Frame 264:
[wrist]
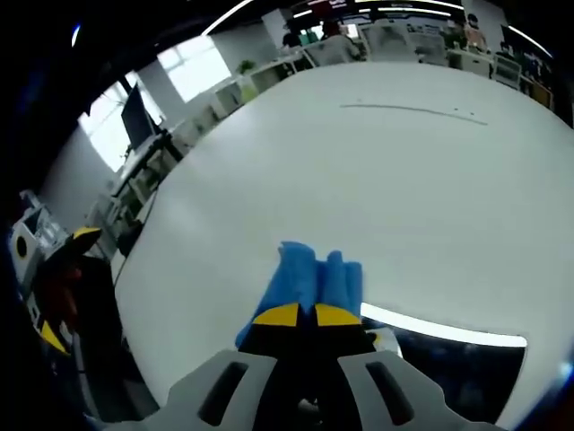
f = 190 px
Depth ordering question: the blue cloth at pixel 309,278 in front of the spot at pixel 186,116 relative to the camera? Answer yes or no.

Yes

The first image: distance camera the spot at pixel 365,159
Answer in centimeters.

20.8 centimetres

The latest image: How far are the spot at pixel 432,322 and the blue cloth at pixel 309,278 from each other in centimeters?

9.5 centimetres

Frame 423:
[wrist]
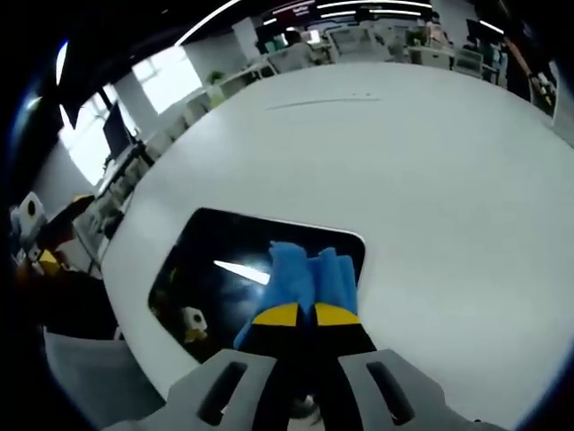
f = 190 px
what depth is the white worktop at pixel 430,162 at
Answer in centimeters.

17.7 centimetres

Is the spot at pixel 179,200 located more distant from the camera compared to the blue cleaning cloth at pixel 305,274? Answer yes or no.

Yes

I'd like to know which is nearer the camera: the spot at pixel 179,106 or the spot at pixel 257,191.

The spot at pixel 257,191

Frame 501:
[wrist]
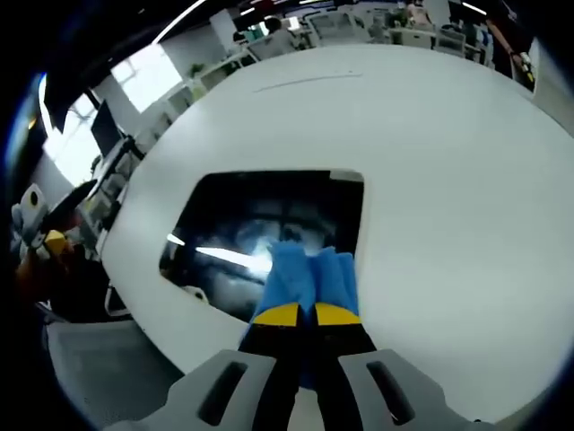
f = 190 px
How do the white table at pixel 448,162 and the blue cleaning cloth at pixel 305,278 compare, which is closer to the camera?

The blue cleaning cloth

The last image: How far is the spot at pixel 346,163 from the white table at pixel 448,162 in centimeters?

12.3 centimetres

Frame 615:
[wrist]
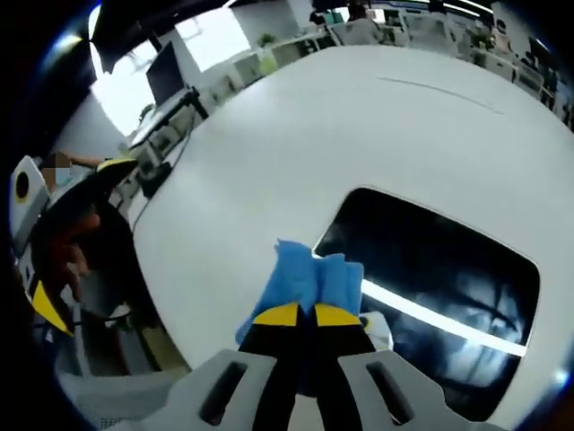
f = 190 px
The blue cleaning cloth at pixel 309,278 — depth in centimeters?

11.4 centimetres

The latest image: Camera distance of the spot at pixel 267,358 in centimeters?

5.5 centimetres

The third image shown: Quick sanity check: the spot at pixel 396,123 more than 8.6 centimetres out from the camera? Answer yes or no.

Yes

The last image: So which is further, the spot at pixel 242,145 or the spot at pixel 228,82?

The spot at pixel 228,82

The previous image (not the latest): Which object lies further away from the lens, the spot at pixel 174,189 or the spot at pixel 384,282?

The spot at pixel 174,189

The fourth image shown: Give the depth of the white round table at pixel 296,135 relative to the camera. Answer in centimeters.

25.4 centimetres

